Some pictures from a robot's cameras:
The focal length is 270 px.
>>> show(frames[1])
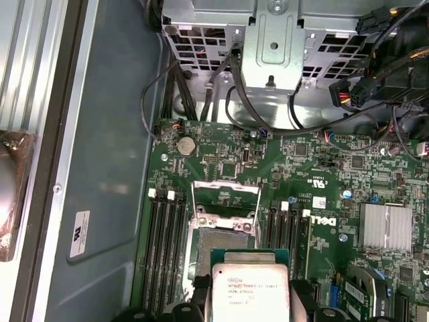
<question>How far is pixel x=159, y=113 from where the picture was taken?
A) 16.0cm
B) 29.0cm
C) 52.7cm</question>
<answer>B</answer>
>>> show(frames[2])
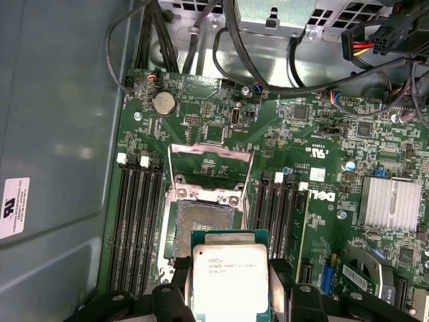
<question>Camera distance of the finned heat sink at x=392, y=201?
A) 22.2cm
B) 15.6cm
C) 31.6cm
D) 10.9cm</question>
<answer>A</answer>
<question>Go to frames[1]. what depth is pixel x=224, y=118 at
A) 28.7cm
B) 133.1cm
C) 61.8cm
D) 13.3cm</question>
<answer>A</answer>
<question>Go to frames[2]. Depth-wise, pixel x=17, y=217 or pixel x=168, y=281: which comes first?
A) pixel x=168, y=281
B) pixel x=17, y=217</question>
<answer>B</answer>
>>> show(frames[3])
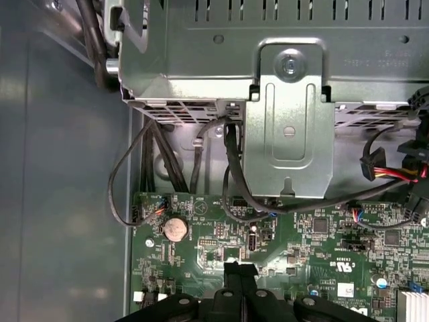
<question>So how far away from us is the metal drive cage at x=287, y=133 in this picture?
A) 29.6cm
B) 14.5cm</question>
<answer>B</answer>
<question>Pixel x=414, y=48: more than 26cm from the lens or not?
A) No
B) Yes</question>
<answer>A</answer>
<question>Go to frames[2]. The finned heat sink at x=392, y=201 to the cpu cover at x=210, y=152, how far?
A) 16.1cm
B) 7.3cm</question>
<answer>A</answer>
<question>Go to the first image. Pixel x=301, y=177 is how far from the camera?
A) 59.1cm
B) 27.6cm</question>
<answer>B</answer>
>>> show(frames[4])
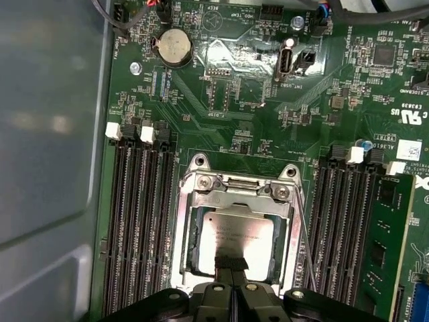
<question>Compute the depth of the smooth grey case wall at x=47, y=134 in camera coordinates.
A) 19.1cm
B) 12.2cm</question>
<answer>B</answer>
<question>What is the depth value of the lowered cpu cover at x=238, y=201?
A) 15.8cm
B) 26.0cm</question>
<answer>A</answer>
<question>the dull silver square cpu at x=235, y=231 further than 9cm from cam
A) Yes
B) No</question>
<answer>A</answer>
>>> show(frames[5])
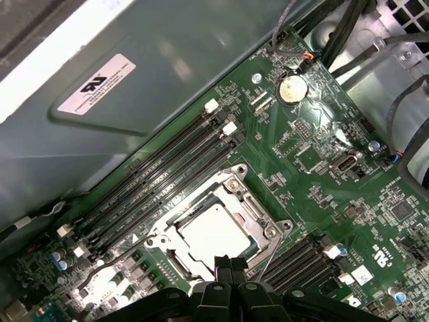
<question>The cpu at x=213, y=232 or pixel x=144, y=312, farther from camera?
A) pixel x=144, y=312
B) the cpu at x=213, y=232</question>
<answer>B</answer>
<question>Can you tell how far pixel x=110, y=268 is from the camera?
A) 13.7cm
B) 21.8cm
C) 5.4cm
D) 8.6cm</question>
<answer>B</answer>
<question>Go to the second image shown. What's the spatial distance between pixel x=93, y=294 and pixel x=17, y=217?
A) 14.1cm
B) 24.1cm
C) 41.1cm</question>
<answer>A</answer>
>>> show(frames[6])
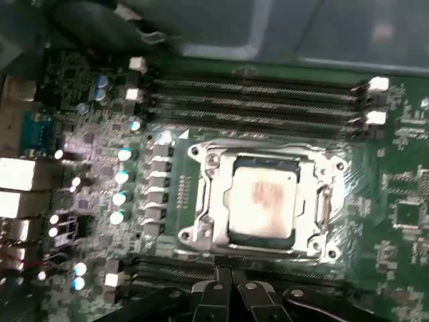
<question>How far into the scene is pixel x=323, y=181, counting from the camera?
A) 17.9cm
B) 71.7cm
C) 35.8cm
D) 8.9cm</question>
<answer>A</answer>
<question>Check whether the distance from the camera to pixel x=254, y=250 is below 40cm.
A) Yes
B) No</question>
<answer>A</answer>
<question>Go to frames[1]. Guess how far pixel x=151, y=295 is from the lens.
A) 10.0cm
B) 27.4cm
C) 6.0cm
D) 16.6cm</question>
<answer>B</answer>
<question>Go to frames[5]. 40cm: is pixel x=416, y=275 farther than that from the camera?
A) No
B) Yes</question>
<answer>A</answer>
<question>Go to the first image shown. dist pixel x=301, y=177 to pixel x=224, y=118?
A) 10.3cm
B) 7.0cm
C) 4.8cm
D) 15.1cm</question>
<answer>A</answer>
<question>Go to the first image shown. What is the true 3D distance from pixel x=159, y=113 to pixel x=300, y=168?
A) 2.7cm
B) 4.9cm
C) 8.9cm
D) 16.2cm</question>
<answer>D</answer>
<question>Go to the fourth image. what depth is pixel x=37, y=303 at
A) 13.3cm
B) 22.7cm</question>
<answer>A</answer>
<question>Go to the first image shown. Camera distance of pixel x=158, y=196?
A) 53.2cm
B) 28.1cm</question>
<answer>B</answer>
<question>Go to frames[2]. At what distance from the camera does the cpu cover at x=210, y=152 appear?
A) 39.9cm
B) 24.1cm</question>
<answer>B</answer>
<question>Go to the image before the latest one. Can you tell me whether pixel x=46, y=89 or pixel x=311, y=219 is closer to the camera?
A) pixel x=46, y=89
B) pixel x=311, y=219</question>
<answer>A</answer>
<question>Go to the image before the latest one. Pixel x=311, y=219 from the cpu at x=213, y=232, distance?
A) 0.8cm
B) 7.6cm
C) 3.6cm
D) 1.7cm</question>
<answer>B</answer>
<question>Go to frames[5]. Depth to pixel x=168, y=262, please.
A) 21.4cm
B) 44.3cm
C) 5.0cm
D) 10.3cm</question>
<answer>A</answer>
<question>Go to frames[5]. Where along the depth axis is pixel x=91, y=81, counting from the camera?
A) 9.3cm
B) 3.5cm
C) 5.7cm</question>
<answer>A</answer>
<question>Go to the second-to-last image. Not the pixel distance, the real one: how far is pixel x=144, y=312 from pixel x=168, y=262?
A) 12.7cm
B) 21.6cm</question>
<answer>A</answer>
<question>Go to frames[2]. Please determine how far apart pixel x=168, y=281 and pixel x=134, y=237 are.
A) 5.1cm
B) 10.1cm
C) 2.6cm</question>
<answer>A</answer>
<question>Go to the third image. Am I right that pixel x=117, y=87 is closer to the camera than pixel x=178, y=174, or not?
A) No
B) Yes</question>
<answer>B</answer>
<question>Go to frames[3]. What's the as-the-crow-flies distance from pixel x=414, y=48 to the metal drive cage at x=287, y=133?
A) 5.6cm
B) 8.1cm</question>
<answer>B</answer>
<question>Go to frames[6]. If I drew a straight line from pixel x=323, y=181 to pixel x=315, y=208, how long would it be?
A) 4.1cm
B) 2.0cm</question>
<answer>B</answer>
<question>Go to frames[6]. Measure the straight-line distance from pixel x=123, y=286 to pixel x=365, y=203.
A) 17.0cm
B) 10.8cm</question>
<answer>A</answer>
